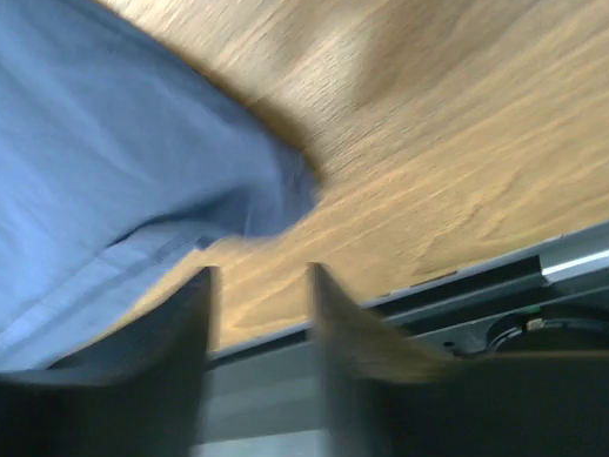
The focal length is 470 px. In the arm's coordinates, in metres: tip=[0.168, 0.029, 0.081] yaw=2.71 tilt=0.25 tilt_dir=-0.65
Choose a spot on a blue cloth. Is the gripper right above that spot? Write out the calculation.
Blue cloth: at (71, 158)
Where the gripper would land: (300, 155)
Error right in the image: about -0.112 m
Error up in the image: about -0.021 m
Image right, in the arm's axes = (cos(yaw), sin(yaw)) = (cos(2.71), sin(2.71)) = (-0.908, 0.418)
Image up, in the arm's axes = (-sin(yaw), cos(yaw)) = (-0.418, -0.908)
Move = error right * image right + error up * image up = -0.112 * (-0.908, 0.418) + (-0.021) * (-0.418, -0.908) = (0.110, -0.028) m
Target = tip + move = (0.168, 0.029) + (0.110, -0.028) = (0.278, 0.001) m
Length of the move = sqrt(0.110^2 + (-0.028)^2) = 0.114 m
Lined up (within 0.02 m)? 0.114 >= 0.02, so no
